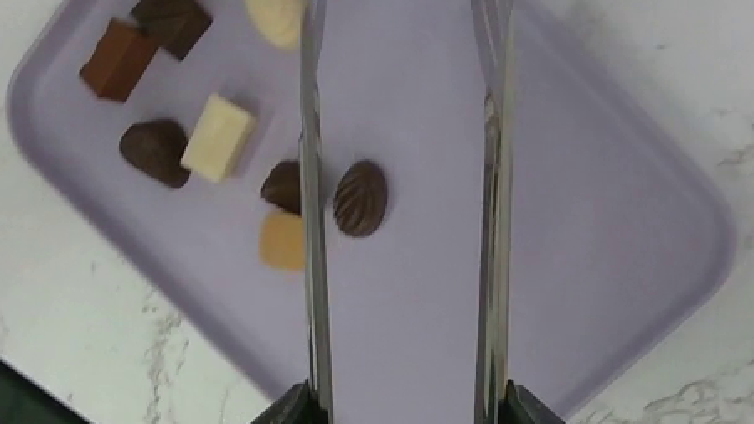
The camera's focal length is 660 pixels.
Operator: After spinning the image a half circle, would the tray at column 587, row 272 lie right or left of centre?
Robot: left
Operator: Moving sideways at a steady speed, the tray at column 587, row 272 would exit the picture slowest by heading which way, left or right?
Robot: left
